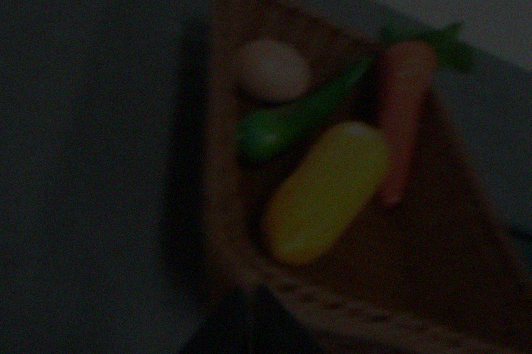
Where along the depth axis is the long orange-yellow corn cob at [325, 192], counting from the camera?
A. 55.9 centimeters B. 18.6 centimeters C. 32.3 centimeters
C
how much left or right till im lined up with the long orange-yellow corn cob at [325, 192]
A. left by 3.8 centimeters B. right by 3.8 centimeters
B
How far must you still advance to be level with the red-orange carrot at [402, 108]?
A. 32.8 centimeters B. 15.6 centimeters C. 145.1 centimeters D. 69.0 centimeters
A
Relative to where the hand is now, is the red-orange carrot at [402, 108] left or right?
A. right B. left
A
